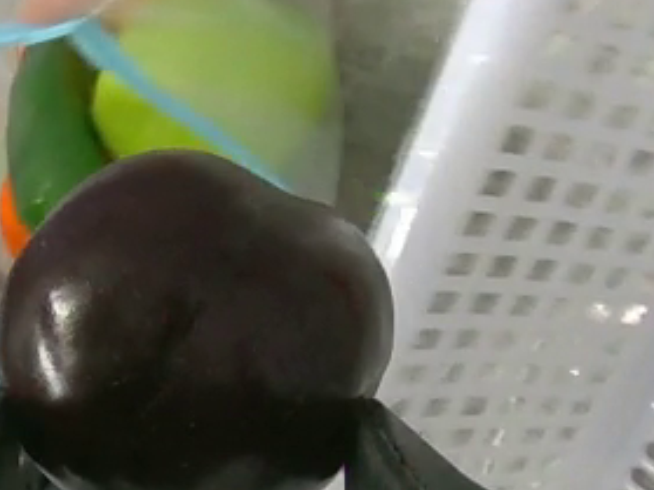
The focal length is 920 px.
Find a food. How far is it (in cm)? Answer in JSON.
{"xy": [198, 315], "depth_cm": 12.6}
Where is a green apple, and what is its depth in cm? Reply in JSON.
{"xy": [233, 52], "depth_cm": 29.3}
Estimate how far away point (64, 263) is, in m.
0.131
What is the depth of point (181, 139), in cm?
28.6
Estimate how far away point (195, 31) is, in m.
0.287
